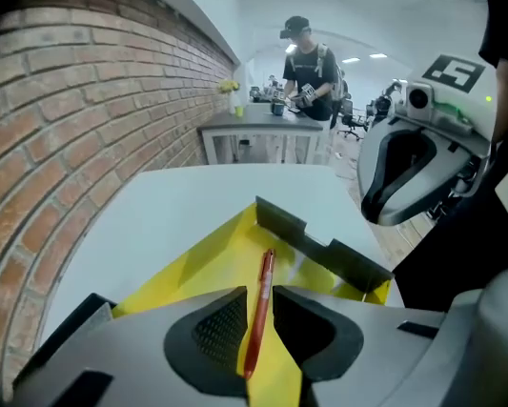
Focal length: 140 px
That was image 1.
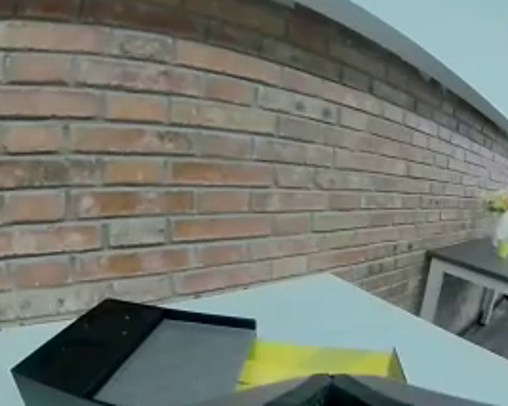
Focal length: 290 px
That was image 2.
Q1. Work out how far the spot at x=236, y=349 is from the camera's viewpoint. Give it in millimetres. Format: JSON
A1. {"result_mm": 352}

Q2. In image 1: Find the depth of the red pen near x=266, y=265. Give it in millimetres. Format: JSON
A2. {"result_mm": 163}

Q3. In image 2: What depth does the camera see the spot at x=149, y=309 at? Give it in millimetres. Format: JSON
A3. {"result_mm": 421}

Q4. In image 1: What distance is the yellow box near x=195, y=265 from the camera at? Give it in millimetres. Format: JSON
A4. {"result_mm": 158}

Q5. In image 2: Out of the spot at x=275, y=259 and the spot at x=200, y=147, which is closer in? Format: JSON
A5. {"result": "spot at x=200, y=147"}

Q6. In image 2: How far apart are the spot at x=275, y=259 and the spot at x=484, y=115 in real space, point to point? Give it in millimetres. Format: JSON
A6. {"result_mm": 1336}

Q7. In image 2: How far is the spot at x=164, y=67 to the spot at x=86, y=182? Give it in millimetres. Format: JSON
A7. {"result_mm": 248}

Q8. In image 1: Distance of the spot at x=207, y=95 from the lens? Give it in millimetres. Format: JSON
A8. {"result_mm": 967}

